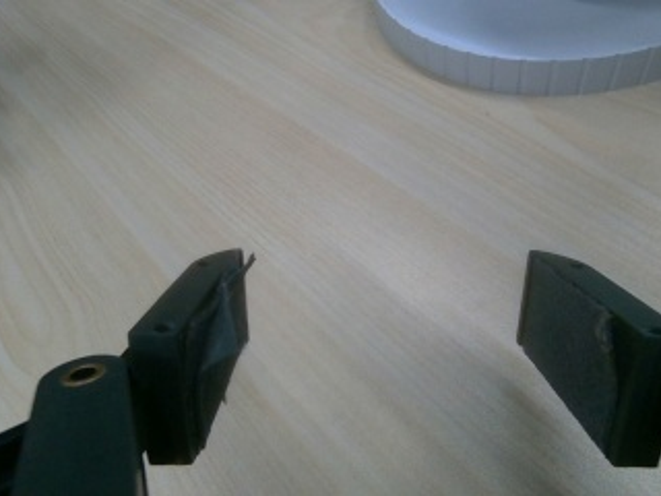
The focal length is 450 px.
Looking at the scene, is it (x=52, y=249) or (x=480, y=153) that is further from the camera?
(x=52, y=249)

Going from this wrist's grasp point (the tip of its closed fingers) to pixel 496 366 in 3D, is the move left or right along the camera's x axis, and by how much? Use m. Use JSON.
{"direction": "right", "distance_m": 0.035}

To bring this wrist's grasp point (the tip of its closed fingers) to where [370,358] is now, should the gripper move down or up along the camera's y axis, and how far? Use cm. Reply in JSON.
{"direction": "down", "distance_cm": 2.7}

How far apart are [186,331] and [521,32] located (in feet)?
0.542

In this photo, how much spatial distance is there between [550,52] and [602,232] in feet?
0.227

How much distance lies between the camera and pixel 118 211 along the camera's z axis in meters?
0.193

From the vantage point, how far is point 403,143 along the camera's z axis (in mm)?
172

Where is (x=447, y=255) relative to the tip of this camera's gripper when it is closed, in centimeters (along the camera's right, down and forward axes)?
(2.6, -0.4, 3.3)

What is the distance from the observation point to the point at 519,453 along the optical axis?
11.2 cm

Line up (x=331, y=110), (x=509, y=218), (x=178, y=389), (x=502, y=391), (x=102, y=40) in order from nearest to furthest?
(x=178, y=389)
(x=502, y=391)
(x=509, y=218)
(x=331, y=110)
(x=102, y=40)

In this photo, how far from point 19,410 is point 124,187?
0.312 feet

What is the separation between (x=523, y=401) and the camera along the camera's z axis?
4.63 inches

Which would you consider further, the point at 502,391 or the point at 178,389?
the point at 502,391

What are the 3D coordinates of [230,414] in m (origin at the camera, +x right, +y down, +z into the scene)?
(-0.030, 0.050, 0.136)

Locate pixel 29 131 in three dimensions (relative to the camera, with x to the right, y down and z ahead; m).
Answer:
(-0.160, -0.062, 0.242)

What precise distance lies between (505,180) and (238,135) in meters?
0.113

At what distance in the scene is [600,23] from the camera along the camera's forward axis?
15.9 cm

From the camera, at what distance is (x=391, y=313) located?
140 mm

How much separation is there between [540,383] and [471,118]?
0.328ft

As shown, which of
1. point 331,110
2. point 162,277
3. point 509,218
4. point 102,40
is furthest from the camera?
point 102,40

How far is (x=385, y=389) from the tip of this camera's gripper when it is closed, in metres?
0.038

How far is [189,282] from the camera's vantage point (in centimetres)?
8.4

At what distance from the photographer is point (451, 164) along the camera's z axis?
162 millimetres

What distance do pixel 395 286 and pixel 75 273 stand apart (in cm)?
12.9

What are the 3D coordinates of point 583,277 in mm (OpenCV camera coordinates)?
(46, 5, 80)

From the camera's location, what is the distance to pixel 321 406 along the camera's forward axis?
0.131 metres

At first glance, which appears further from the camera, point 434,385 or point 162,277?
point 162,277
